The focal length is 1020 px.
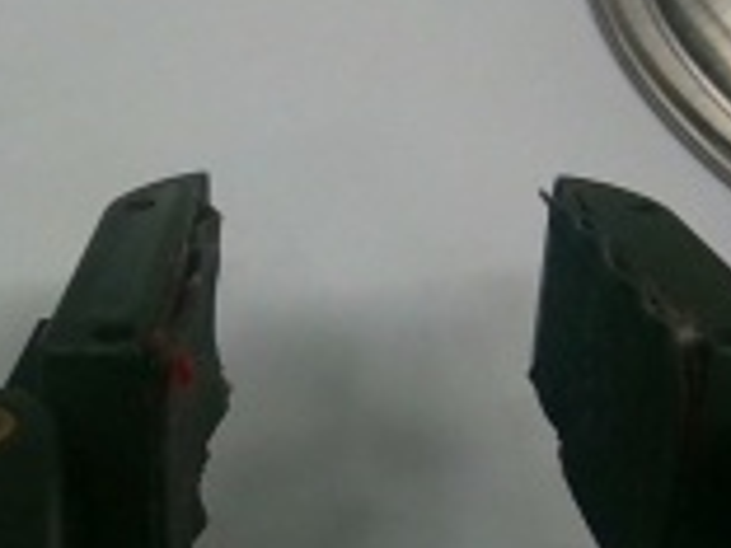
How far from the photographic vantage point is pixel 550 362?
0.101 m

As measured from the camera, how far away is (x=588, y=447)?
0.092 m

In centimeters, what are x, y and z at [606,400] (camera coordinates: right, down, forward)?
(2.0, 1.1, 8.8)

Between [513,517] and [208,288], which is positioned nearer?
[208,288]

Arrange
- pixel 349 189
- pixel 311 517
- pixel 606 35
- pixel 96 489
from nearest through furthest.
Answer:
1. pixel 96 489
2. pixel 311 517
3. pixel 349 189
4. pixel 606 35

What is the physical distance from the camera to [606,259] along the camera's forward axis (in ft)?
0.287

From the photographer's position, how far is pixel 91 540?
70 mm

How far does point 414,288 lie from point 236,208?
0.028m

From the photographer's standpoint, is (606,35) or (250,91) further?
(606,35)

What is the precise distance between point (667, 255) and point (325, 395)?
0.180 feet

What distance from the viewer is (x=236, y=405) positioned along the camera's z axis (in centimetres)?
12.7

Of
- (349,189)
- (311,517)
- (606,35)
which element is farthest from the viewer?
(606,35)

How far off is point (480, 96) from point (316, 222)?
0.127 feet

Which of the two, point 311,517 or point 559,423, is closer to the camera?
point 559,423

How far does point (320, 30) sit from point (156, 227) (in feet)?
0.304

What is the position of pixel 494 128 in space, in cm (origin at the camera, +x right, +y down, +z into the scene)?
(2.0, -2.3, 16.2)

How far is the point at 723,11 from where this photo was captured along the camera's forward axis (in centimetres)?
18.2

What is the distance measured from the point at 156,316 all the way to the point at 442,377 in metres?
0.067

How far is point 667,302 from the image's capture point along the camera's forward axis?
0.079 metres

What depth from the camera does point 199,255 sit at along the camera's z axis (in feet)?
0.285

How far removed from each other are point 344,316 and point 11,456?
77 millimetres

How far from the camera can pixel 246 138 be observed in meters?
0.152

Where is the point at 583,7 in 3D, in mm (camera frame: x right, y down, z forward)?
(38, -48, 183)
